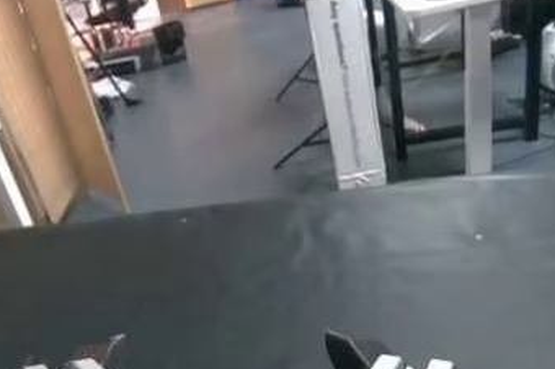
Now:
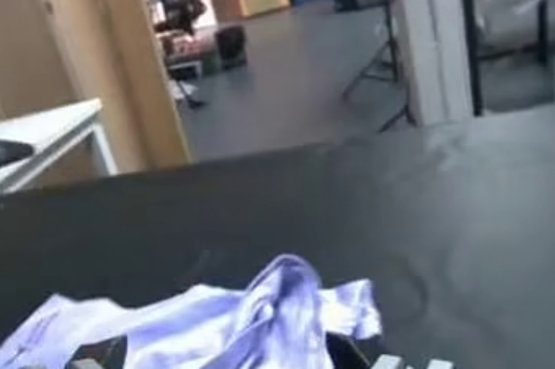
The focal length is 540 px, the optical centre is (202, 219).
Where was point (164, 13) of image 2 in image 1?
[100, 5]
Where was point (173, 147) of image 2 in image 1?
[97, 154]
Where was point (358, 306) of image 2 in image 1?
out of view
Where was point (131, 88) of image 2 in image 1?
[52, 92]
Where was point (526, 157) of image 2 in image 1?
[375, 255]
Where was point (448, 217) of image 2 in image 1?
[278, 336]
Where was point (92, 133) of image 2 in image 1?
out of view
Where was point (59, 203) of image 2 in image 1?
out of view
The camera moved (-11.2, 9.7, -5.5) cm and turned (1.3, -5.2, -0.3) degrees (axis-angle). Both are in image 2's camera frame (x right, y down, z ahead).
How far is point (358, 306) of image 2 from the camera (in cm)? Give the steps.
Same point in image 1: out of view, so can't triangulate
Depth ≈ 35.4 cm
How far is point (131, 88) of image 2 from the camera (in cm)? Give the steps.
Same point in image 1: (52, 92)
Lens distortion: small
Corrected for the turn = (52, 92) rotated by (-1.3, 5.2, 0.3) degrees = (105, 107)
Shift in x = 105 - 131 = -26 px
Pixels from centre = 105 - 202 = -97 px
Depth = (focal length * move right - pixels from centre * move ahead) / shift = (540 * (-11.2) - (-97) * (-5.5)) / (-26) = (-6048 - 533.5) / (-26) = -6581.5 / (-26) = 253.1 cm
